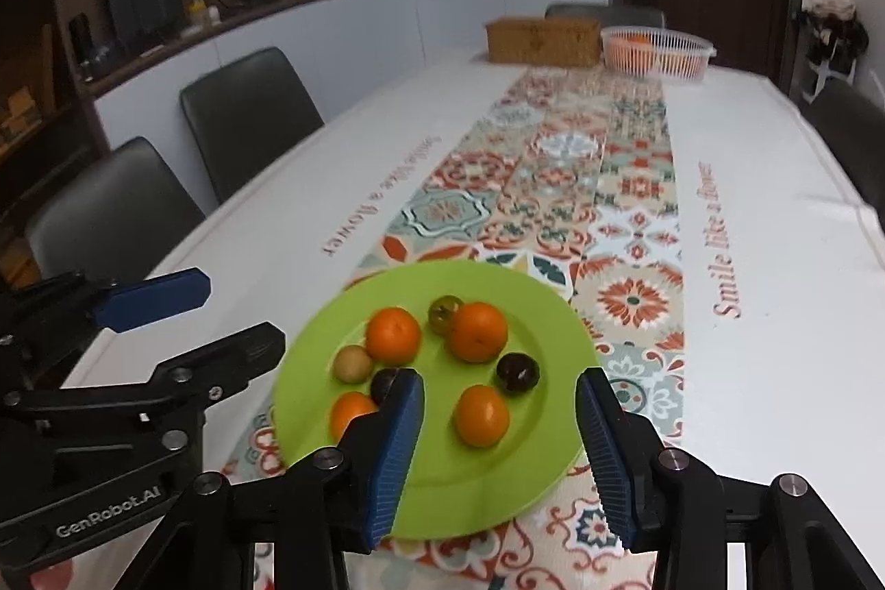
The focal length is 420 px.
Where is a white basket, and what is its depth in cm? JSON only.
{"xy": [644, 51], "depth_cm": 77.1}
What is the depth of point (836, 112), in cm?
53.5
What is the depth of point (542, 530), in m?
0.199
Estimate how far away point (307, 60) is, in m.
1.160
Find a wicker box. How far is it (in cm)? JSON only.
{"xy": [514, 39], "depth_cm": 86.3}
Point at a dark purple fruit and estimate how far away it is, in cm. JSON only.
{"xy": [518, 373], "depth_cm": 25.2}
